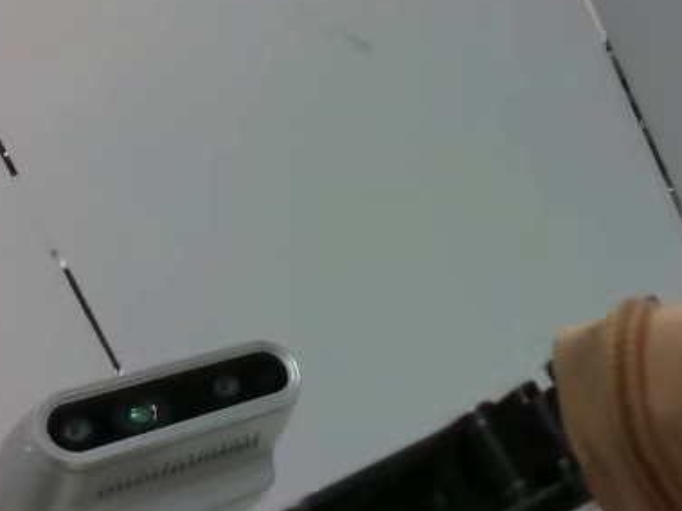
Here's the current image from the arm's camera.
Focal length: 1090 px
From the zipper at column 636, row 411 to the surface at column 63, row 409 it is 23 cm.
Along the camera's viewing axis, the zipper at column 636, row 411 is 21 cm out.
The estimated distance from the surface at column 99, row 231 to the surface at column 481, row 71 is 29 cm.
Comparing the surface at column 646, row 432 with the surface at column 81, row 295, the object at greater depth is the surface at column 81, row 295.
